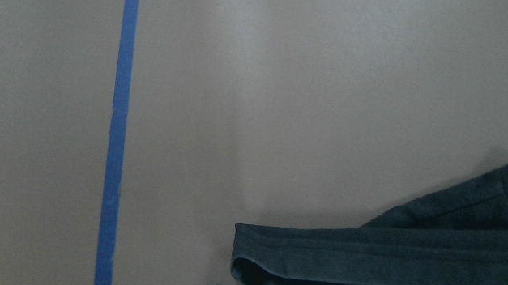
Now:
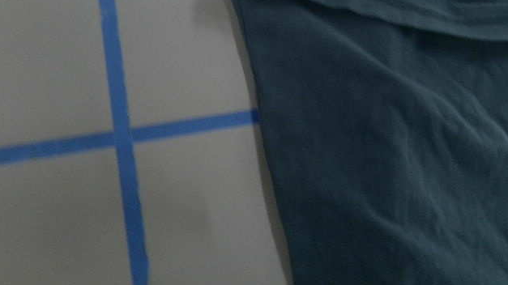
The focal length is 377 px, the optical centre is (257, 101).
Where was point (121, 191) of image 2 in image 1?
out of view
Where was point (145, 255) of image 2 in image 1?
out of view
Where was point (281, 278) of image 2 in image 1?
out of view
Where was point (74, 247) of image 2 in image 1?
out of view
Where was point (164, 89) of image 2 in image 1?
out of view
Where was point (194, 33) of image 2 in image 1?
out of view
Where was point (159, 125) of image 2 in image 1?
out of view
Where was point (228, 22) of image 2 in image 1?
out of view
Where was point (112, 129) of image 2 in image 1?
out of view
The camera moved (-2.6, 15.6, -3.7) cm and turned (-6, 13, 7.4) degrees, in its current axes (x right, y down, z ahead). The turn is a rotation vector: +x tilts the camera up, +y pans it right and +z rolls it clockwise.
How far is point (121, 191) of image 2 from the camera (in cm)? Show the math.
Match in image 1: out of view, so can't triangulate
Depth ~ 21.4 cm
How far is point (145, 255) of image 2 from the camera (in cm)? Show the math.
Match in image 1: out of view, so can't triangulate
Depth ~ 21.0 cm
